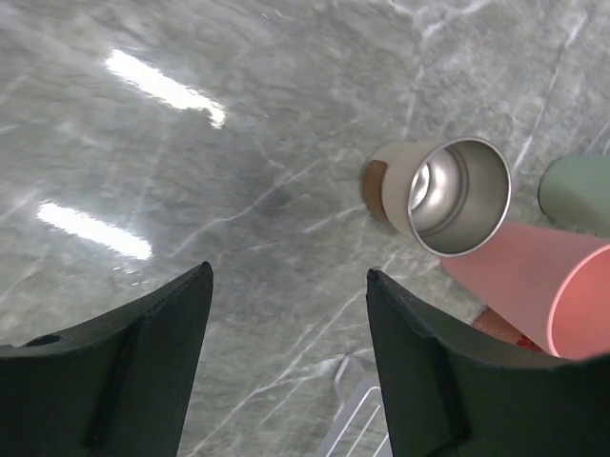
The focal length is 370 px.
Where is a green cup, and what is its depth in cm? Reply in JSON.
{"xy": [575, 183], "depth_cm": 32.3}
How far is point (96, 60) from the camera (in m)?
0.231
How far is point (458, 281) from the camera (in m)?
0.333
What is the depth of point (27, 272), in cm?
25.2
